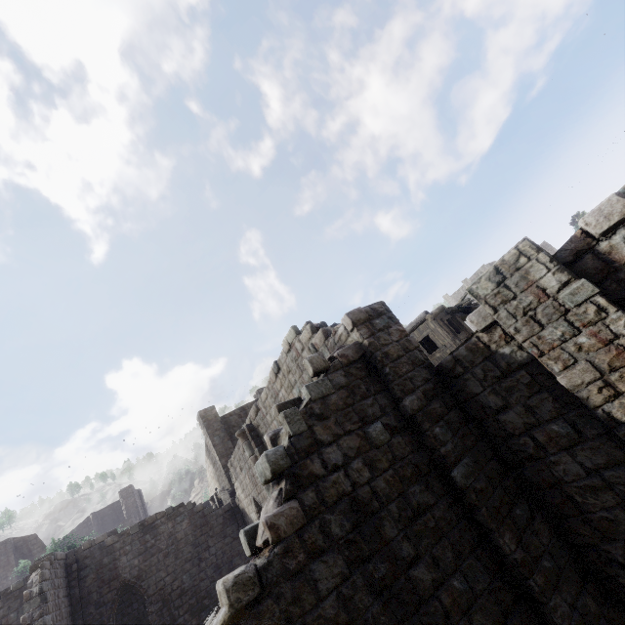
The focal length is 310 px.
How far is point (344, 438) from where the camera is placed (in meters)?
5.62

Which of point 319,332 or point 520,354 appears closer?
point 520,354

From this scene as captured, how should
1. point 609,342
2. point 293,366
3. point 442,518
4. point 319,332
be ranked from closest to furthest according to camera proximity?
point 609,342 → point 442,518 → point 319,332 → point 293,366

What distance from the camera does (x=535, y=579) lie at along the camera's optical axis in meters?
4.90

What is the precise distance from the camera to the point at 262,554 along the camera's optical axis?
14.7ft

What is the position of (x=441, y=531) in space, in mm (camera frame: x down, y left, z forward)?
(3623, -2138, 5164)

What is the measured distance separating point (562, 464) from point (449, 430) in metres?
1.84

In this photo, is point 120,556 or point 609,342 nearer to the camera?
point 609,342

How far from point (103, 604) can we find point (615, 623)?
2219 cm

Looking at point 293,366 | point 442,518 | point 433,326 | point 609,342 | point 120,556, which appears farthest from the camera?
point 120,556

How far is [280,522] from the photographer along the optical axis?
4508 mm

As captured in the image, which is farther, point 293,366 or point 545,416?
point 293,366

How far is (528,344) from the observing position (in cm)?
535

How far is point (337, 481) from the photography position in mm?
5133

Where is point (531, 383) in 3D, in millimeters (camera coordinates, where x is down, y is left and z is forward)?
(1290, -3996, 5695)

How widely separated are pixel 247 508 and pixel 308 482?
17.0 meters

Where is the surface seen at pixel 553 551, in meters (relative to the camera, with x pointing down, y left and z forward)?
(4.03, -4.06, 5.27)

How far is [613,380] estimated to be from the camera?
4.64 metres

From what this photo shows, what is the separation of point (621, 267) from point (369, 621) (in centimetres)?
627

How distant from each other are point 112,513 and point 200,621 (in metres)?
33.5

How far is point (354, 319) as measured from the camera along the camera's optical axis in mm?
7094

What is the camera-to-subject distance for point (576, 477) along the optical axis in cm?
534

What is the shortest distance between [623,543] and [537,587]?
1589mm
